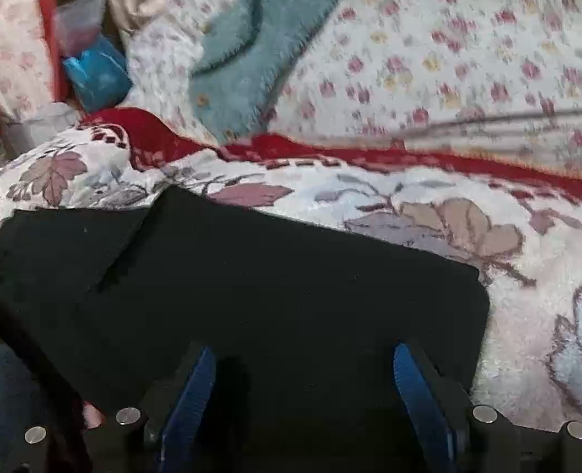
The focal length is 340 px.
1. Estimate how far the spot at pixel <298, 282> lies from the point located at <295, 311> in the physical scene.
1.6 centimetres.
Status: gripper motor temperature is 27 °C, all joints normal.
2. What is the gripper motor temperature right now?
The gripper motor temperature is 27 °C.
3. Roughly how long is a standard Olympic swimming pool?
An Olympic swimming pool is 50 metres long.
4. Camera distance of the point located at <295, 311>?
14.1 centimetres.
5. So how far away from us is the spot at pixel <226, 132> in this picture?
61.2 centimetres.
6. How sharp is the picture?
It is a bit soft overall, and the background is blurry.
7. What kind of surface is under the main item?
A flower-patterned fabric cover
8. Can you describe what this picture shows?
A large piece of black fabric lies spread out on flower-patterned cloth, with a gripper's dark fingers at the bottom and some teal and blue items in the background.
